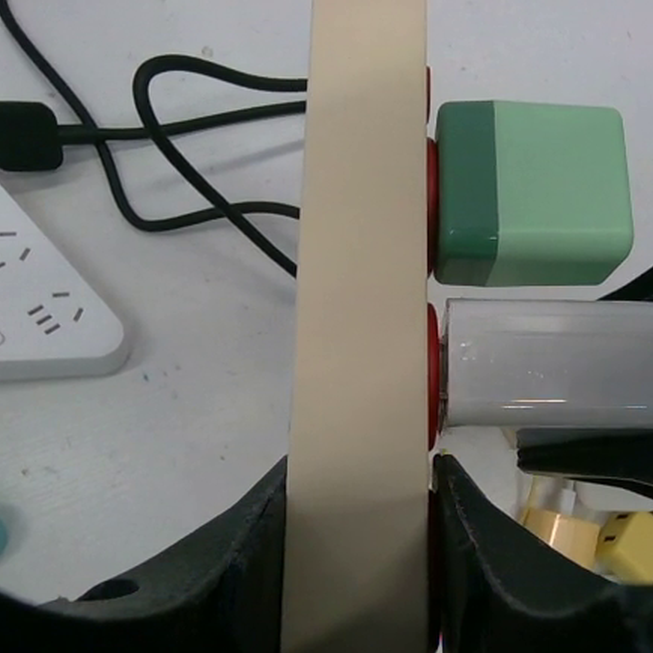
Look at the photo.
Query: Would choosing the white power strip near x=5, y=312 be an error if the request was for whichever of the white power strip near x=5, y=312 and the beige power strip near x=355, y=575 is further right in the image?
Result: yes
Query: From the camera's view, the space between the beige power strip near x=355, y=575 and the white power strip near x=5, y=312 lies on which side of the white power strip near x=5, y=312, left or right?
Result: right
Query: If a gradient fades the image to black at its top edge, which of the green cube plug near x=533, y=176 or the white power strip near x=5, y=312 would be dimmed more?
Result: the green cube plug
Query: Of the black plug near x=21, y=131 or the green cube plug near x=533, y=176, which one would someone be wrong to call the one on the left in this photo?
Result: the green cube plug
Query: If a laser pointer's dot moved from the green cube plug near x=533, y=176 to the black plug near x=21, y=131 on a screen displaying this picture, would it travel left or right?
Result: left
